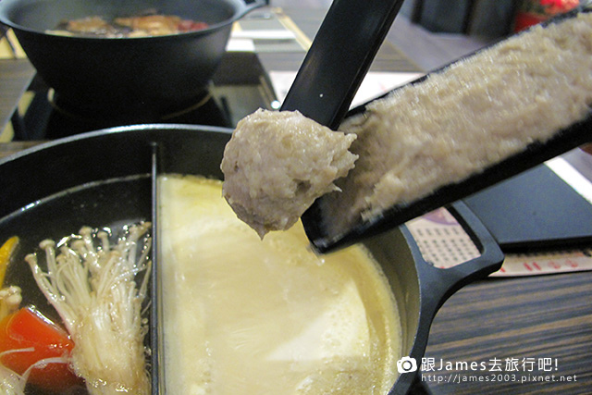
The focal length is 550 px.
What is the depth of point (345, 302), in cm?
41.4
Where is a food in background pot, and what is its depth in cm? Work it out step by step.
Position in the image: (129, 26)
Opposite edges: (47, 31), (206, 24)
Apparent size = √((206 - 47)² + (31 - 24)²) = 159 px
Actual size ≈ 17.1 cm
Depth = focal length · actual size / apparent size = 550 · 17.1 / 159 = 59.2 cm
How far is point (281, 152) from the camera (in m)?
0.299
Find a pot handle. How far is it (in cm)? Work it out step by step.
Position in the image: (463, 271)
Opposite edges: (425, 307), (486, 228)
Apparent size = √((486 - 425)² + (307 - 228)²) = 100 px
Actual size ≈ 6.5 cm
Depth = focal length · actual size / apparent size = 550 · 6.5 / 100 = 35.8 cm
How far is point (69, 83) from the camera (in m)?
0.509
